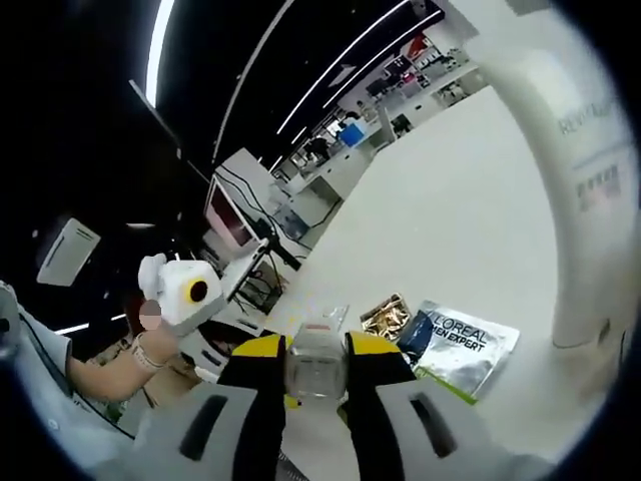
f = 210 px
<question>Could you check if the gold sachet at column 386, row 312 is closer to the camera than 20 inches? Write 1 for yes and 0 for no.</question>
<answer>1</answer>
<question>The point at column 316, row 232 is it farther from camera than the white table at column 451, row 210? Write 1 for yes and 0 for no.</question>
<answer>1</answer>
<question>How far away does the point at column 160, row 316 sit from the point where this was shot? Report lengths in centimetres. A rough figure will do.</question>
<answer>17 centimetres.</answer>
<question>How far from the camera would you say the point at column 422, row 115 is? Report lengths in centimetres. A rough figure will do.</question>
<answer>170 centimetres.</answer>
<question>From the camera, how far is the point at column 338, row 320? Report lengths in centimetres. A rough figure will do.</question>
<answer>31 centimetres.</answer>
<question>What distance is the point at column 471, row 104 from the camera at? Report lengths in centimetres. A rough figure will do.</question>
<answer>50 centimetres.</answer>
